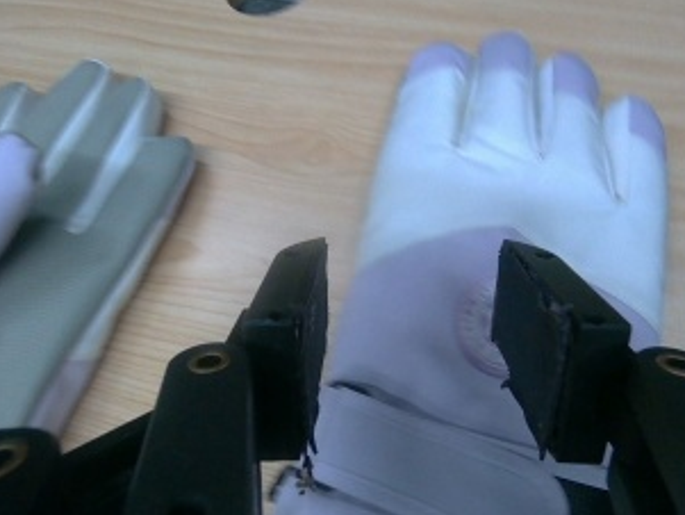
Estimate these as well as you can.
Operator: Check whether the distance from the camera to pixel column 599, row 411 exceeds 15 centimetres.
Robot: No.
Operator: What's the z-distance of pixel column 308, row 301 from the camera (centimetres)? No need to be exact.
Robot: ~8 centimetres.
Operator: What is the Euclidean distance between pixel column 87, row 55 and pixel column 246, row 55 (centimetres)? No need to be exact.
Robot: ~9 centimetres.
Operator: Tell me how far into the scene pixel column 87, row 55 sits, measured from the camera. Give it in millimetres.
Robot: ~277 millimetres.
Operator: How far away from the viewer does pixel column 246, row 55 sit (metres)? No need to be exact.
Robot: ~0.26 metres.
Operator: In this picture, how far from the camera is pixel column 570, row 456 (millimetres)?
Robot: ~72 millimetres.
